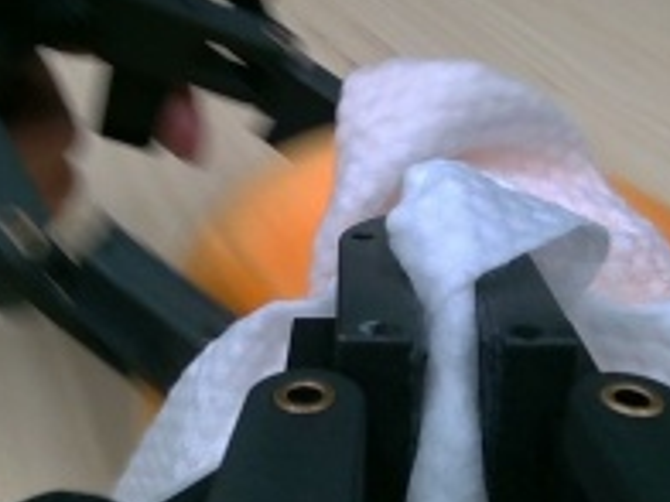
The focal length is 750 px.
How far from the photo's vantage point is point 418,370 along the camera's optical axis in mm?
79

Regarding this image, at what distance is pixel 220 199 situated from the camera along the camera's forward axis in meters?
0.311

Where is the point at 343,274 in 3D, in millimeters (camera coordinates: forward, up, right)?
(87, -3, 1)

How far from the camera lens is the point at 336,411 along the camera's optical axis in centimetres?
6.7

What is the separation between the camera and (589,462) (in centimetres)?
6.2

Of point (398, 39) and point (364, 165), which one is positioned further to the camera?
point (398, 39)

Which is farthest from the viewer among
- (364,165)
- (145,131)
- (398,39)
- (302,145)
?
(398,39)

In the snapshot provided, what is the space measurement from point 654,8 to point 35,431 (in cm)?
41.2

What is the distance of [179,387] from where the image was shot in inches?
3.82

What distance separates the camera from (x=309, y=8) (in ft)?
1.448

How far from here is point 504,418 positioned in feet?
0.244

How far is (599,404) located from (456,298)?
23mm

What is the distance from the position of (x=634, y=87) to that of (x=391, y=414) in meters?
0.347

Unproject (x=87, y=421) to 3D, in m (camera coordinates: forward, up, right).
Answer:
(0.229, -0.052, -0.075)

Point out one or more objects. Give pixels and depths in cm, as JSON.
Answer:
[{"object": "crumpled white wipe", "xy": [480, 206], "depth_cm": 9.3}]

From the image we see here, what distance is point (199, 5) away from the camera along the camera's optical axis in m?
0.170

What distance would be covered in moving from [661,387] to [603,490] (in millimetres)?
14

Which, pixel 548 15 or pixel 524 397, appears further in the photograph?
pixel 548 15
